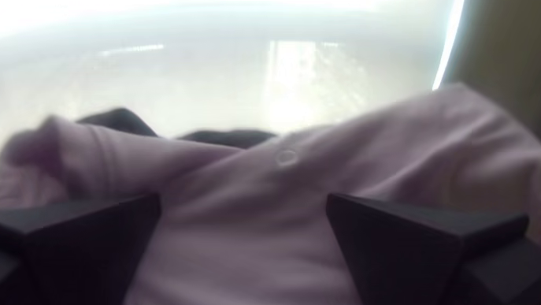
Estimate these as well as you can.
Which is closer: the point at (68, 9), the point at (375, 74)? The point at (68, 9).
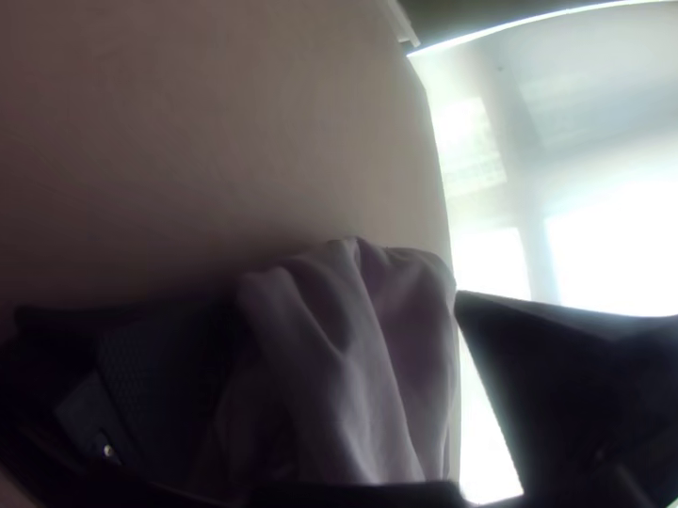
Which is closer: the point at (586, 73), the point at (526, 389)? The point at (526, 389).
